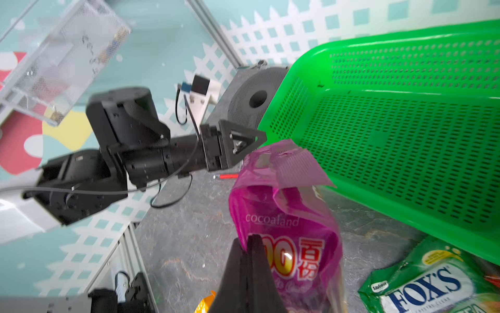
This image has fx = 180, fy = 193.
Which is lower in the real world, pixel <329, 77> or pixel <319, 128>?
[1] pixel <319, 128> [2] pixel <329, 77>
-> 1
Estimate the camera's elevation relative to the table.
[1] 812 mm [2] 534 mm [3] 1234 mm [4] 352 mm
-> 4
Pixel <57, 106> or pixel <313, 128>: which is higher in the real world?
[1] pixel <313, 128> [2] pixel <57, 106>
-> 2
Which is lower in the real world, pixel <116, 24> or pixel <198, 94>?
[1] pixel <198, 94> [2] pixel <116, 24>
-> 1
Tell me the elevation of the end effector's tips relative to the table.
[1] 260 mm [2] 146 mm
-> 1
